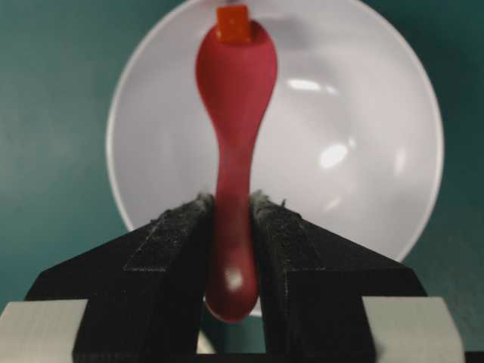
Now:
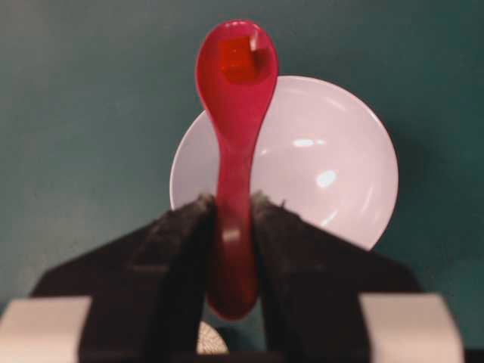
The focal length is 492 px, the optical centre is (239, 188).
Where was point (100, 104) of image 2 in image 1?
out of view
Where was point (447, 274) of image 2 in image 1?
[479, 239]
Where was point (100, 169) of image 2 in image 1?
[13, 97]
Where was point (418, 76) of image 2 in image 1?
out of view
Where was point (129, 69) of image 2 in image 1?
out of view
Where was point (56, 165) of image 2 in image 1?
out of view
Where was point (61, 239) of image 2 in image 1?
out of view
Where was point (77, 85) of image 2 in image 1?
out of view
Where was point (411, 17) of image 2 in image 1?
out of view
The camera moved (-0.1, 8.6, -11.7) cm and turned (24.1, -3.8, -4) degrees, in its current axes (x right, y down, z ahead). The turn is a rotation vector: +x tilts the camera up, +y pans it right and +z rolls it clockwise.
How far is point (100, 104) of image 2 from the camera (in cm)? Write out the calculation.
In image 1: out of view, so can't triangulate
Depth by eye ≈ 46.8 cm
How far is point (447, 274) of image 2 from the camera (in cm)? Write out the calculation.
In image 1: (479, 239)
Lens distortion: small
Corrected for the turn = (479, 239) rotated by (-24.1, 3.8, 4) degrees = (551, 502)
Shift in y = 502 - 274 = 228 px
Pixels from centre = 502 - 188 = 314 px
Depth = (focal length * move down - pixels from centre * move ahead) / shift = (492 * 8.6 - 314 * (-11.7)) / 228 = (4231.2 - (-3673.8)) / 228 = 7905 / 228 = 34.7 cm
